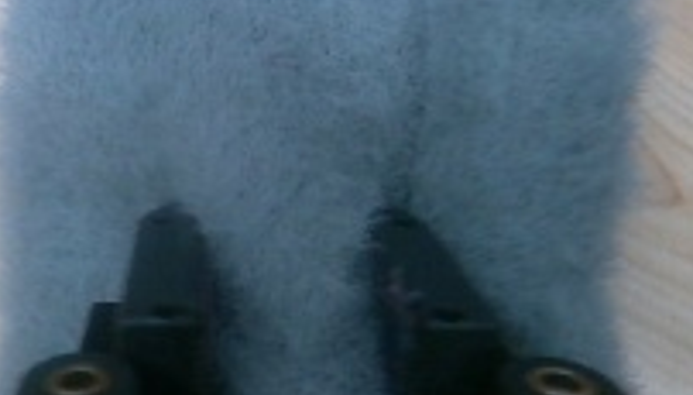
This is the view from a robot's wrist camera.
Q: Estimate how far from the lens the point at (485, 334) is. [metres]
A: 0.08 m
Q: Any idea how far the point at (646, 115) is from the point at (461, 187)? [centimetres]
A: 5 cm
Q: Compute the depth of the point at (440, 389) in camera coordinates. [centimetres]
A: 8 cm
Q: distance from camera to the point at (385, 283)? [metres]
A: 0.09 m
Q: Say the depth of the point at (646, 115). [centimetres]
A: 14 cm
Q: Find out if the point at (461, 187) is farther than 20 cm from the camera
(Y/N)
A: N
